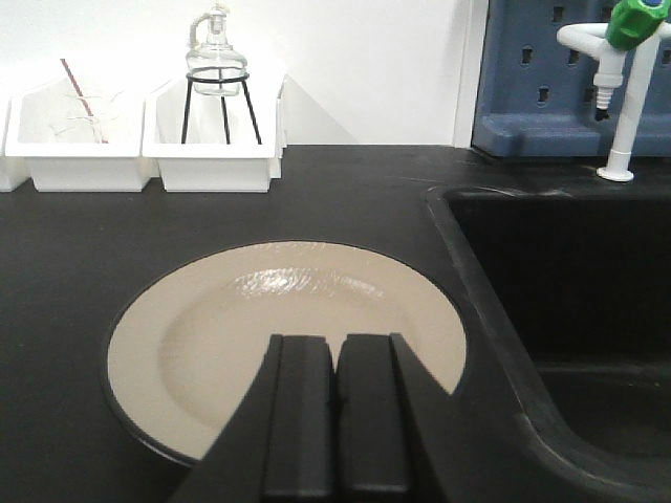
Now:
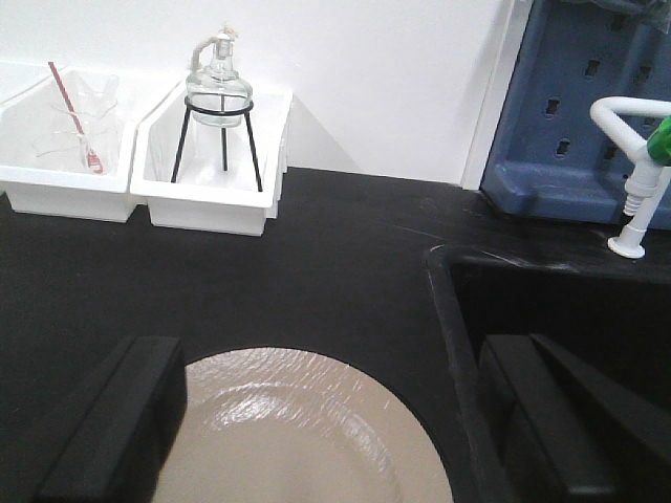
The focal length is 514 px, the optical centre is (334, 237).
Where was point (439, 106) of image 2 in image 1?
[423, 70]
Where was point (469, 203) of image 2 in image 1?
[462, 157]
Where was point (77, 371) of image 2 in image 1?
[107, 290]
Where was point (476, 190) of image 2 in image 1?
[468, 147]
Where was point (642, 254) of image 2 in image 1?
[631, 177]
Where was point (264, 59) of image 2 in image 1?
[256, 43]
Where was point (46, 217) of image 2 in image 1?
[67, 192]
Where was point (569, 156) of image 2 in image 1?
[550, 103]
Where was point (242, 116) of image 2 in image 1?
[240, 85]
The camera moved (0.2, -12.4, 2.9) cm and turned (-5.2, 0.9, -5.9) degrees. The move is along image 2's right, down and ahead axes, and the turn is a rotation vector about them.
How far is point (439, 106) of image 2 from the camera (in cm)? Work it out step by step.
In image 1: (423, 70)
Lens distortion: small
Without the rotation = (423, 70) rotated by (5.2, -0.9, 5.9) degrees = (437, 27)
Parallax in y = 27 - 106 = -79 px
Pixels from centre = 27 - 237 = -210 px
Depth = (focal length * move down - pixels from centre * move ahead) / parallax = (514 * (-12.4) - (-210) * 2.9) / (-79) = (-6373.6 - (-609)) / (-79) = -5764.6 / (-79) = 73.0 cm
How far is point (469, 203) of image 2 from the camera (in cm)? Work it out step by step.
In image 1: (462, 157)
Lens distortion: small
Without the rotation = (462, 157) rotated by (5.2, -0.9, 5.9) degrees = (466, 122)
Parallax in y = 122 - 203 = -81 px
Pixels from centre = 122 - 237 = -115 px
Depth = (focal length * move down - pixels from centre * move ahead) / parallax = (514 * (-12.4) - (-115) * 2.9) / (-81) = (-6373.6 - (-333.5)) / (-81) = -6040.1 / (-81) = 74.6 cm
